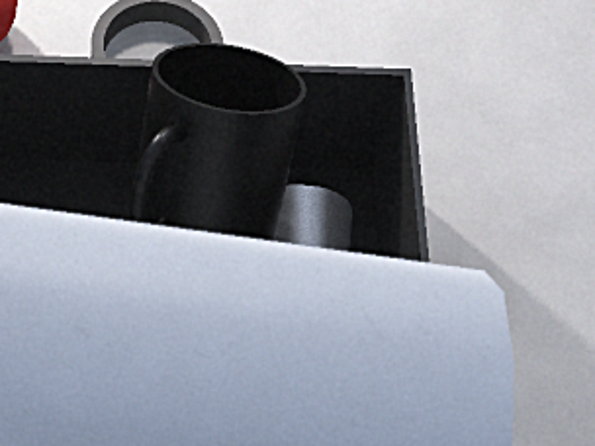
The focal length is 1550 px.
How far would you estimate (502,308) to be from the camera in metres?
0.32

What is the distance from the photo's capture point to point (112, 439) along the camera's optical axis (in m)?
0.29

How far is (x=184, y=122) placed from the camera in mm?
868

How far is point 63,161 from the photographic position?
3.466 ft

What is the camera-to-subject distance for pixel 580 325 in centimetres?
105.0

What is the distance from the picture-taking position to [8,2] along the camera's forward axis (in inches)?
41.56

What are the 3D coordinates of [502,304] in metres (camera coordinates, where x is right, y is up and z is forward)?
(0.043, -0.017, 0.324)

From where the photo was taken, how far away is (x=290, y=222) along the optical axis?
38.24 inches

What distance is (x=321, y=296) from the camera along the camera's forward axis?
1.038ft

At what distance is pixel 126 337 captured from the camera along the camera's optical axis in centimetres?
30.0
